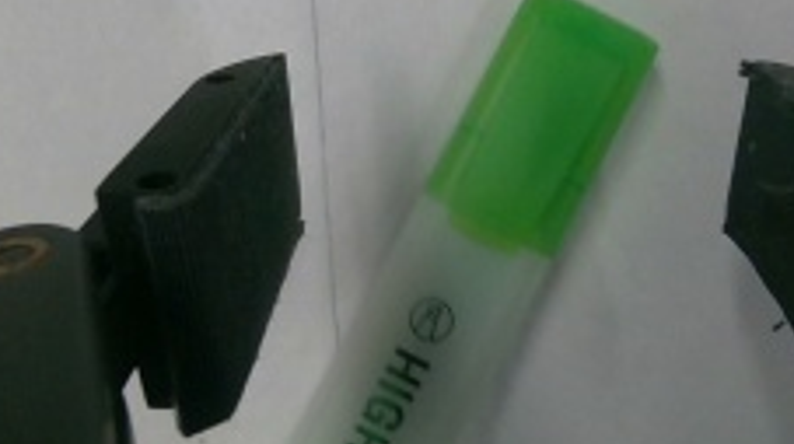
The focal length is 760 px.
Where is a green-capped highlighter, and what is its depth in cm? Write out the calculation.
Location: (431, 337)
Edge pixels: (374, 288), (507, 358)
Apparent size = √((507 − 374)² + (358 − 288)²) = 150 px
Physical size ≈ 2.5 cm
Depth = focal length × physical size / apparent size = 760 × 2.5 / 150 = 12.7 cm
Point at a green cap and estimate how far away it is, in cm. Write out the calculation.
Location: (571, 64)
Edge pixels: (482, 238), (595, 12)
Apparent size = √((595 − 482)² + (238 − 12)²) = 253 px
Physical size ≈ 4.1 cm
Depth = focal length × physical size / apparent size = 760 × 4.1 / 253 = 12.3 cm
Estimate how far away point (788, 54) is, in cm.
13.3
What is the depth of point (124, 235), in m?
0.08
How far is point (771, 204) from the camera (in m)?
0.10
